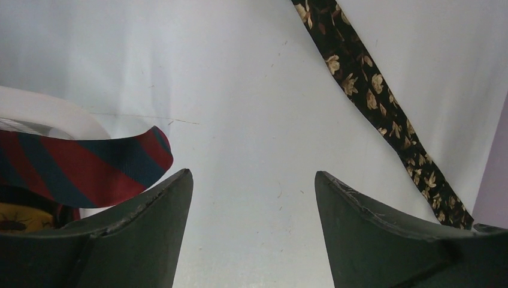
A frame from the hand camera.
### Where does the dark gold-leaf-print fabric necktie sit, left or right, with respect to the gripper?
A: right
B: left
A

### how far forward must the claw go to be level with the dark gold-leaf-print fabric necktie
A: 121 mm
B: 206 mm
B

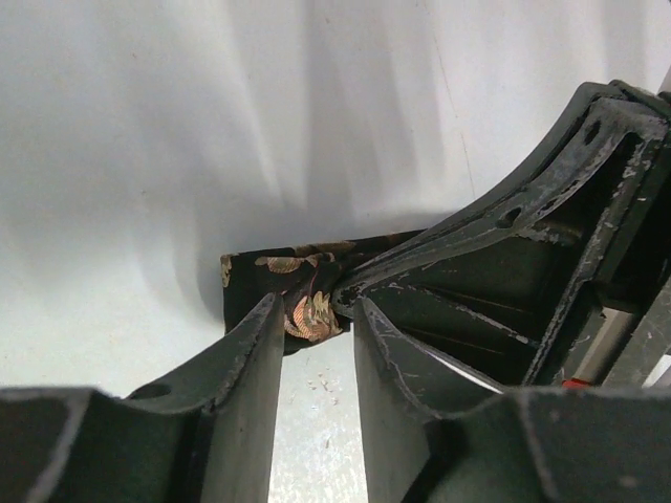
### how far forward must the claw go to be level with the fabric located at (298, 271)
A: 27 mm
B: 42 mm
A

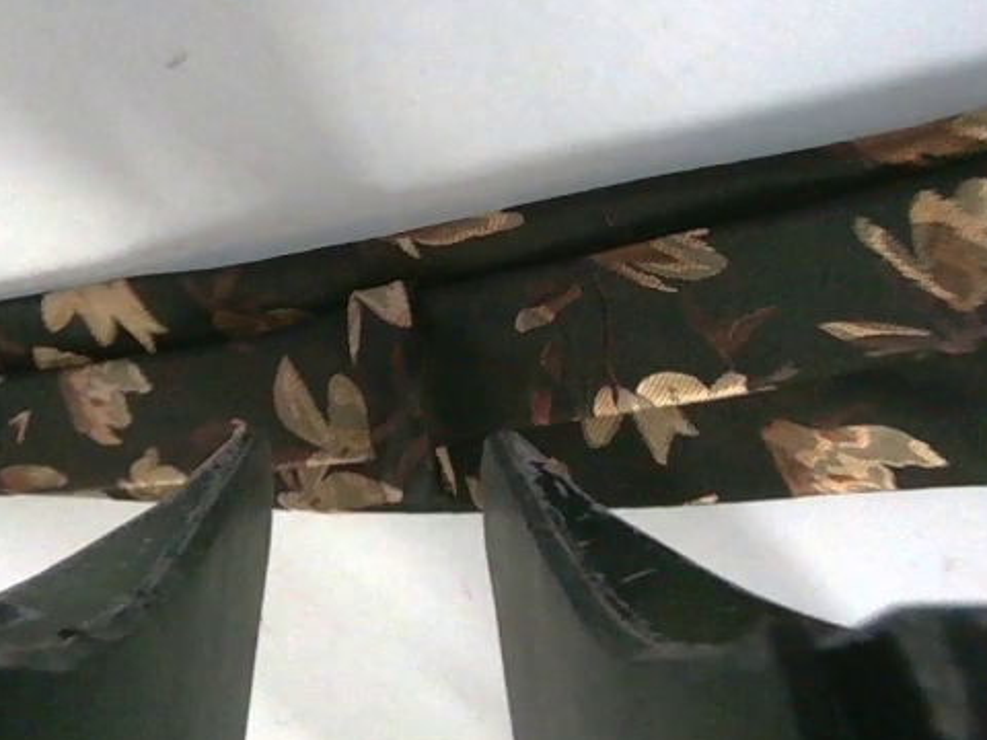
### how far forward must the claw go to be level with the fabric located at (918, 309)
11 mm

